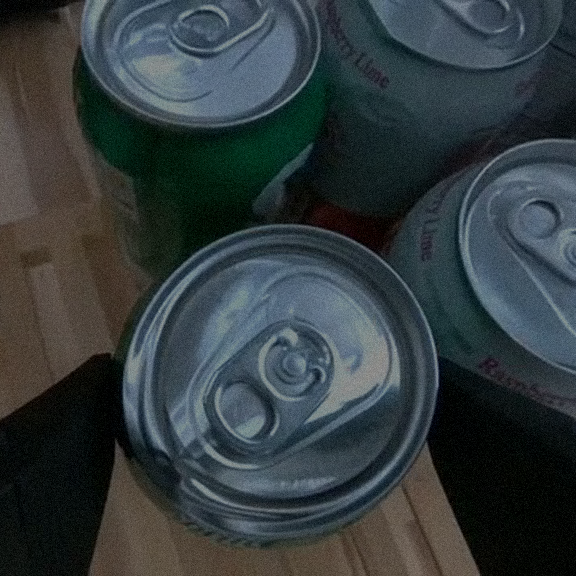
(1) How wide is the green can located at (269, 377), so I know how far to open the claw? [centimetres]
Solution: Close to 5.4 cm.
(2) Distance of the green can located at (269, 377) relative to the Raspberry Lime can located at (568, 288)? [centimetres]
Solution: About 6.5 cm, straight-line.
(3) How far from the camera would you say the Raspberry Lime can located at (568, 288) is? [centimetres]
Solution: The camera is 10.3 cm from the Raspberry Lime can located at (568, 288).
